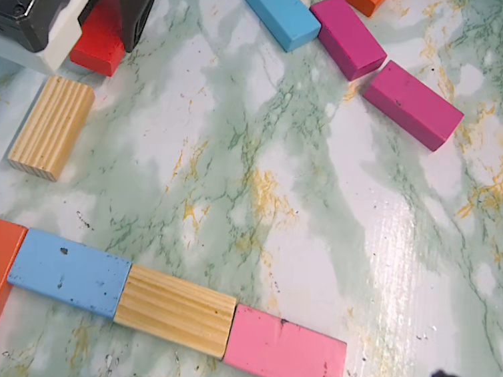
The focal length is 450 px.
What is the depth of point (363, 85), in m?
0.323
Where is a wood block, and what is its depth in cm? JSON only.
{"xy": [171, 308], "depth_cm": 23.6}
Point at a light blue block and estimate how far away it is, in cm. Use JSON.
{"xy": [60, 269], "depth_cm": 23.9}
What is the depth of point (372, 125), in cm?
31.0
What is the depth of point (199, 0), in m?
0.347
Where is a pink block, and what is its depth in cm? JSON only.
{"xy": [283, 352], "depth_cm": 22.9}
